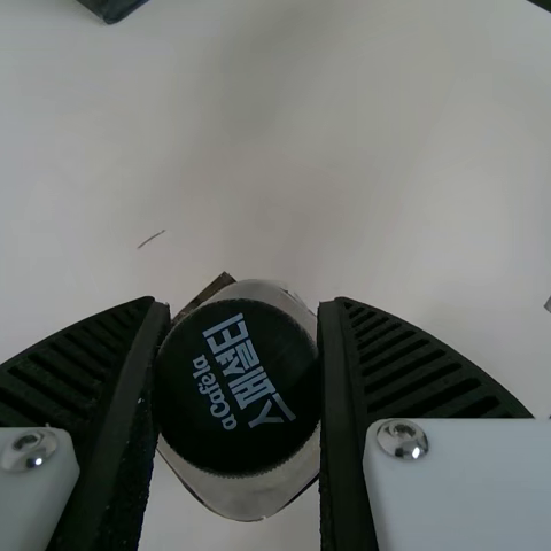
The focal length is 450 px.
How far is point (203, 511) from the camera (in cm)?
26.0
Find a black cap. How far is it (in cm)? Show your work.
Location: (235, 383)
Edges: (237, 300), (237, 474)
Span in the image = 474 - 300 = 174 px
Physical span ≈ 3.9 cm
Distance = focal length · physical span / span in the image = 450 · 3.9 / 174 = 10.1 cm
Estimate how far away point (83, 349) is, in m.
0.100
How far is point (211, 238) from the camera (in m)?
0.325
